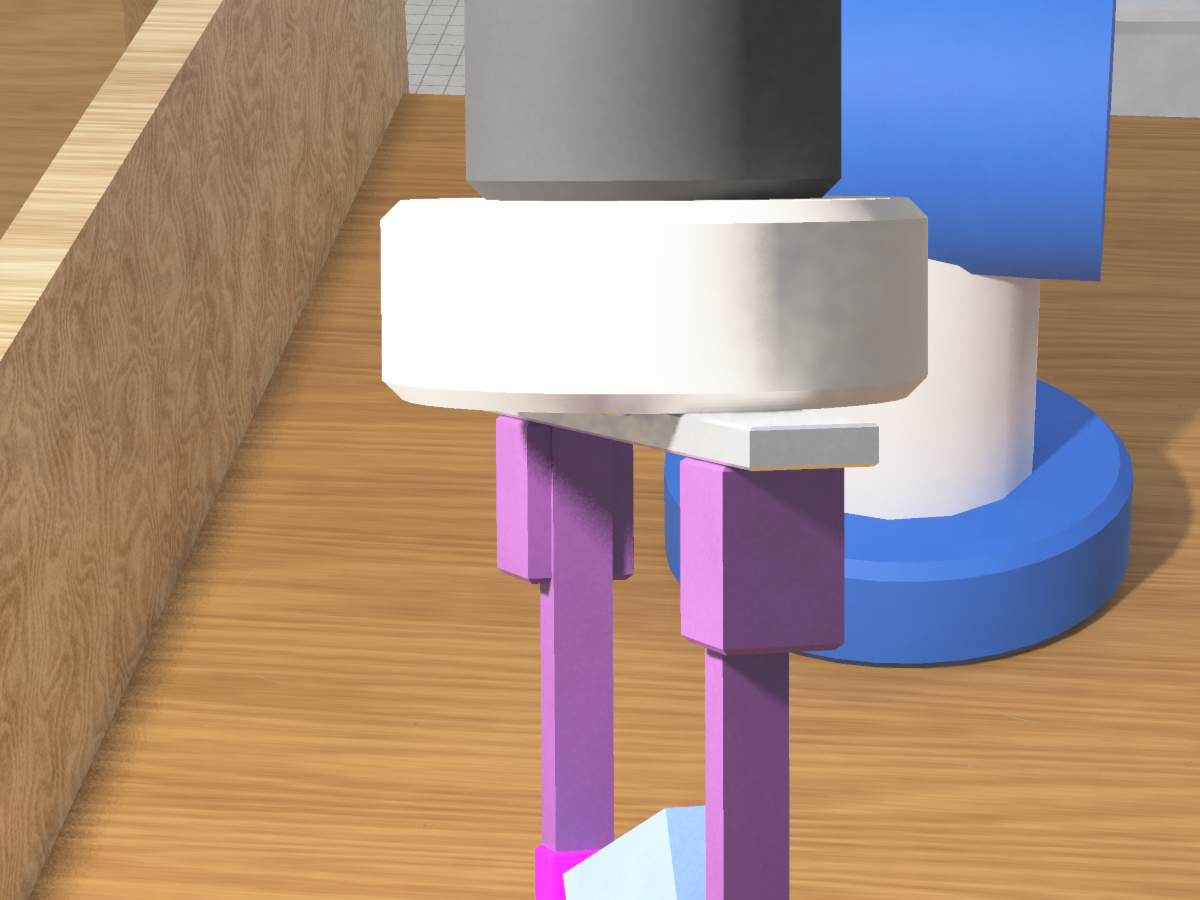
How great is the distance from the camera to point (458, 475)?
3.770 ft

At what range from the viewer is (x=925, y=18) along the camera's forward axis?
0.976m

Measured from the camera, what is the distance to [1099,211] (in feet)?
3.217

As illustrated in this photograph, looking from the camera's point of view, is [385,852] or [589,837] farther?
[385,852]

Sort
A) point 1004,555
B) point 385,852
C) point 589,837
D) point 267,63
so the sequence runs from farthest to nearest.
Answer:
point 267,63
point 1004,555
point 385,852
point 589,837

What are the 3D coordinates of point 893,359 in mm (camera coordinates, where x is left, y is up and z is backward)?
(-43, 13, -530)

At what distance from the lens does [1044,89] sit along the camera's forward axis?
3.178ft

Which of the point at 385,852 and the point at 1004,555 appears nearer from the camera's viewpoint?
the point at 385,852

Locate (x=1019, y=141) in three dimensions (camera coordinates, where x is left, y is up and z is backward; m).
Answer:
(-0.113, 0.083, -0.973)

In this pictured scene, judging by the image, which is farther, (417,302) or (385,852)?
(385,852)

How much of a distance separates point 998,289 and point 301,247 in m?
0.317

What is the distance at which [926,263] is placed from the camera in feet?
1.782

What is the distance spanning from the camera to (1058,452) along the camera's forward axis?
1080 mm

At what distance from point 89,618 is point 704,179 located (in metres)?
0.506

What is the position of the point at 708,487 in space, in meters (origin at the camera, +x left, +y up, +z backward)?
(-0.015, -0.005, -0.505)

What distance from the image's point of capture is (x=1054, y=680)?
1.033 metres

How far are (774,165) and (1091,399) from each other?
672 millimetres

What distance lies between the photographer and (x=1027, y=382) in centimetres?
105.0

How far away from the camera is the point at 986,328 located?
1025mm

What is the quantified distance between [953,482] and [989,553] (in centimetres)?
2.7

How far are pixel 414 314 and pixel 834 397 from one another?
63 millimetres

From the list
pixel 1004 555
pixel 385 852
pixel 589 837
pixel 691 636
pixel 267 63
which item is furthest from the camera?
pixel 267 63

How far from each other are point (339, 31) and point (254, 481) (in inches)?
8.75
